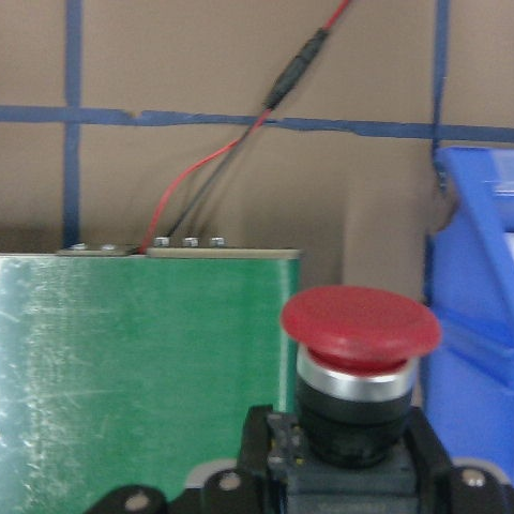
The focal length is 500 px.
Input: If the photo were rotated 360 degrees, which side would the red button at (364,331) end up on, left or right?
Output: Right
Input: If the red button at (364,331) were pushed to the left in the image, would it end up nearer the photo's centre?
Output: Yes
